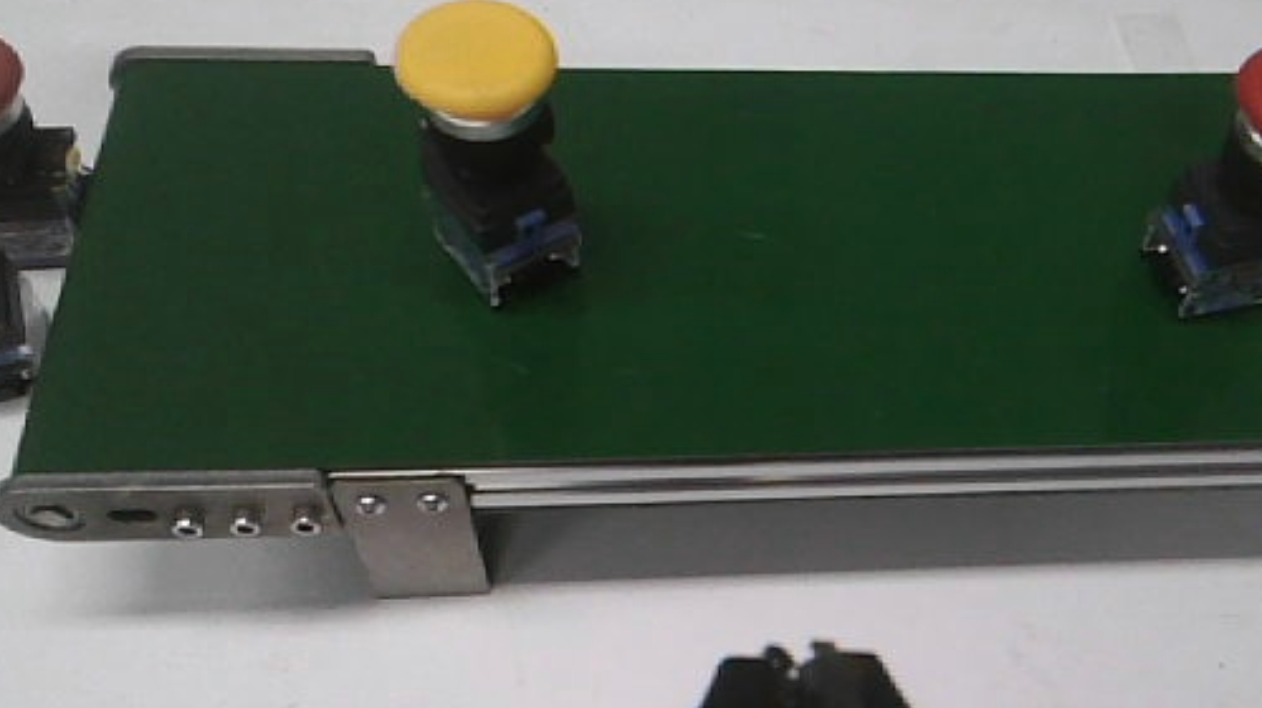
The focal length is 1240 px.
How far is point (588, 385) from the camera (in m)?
0.337
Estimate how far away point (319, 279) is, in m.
0.346
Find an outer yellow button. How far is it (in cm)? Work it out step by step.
Pixel: (476, 59)
Endpoints: (395, 60), (557, 60)
Apparent span = 557 − 395 = 162 px
Physical span ≈ 3.7 cm
Depth = focal length × physical span / apparent span = 1240 × 3.7 / 162 = 28.3 cm
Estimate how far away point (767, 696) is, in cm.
11.0
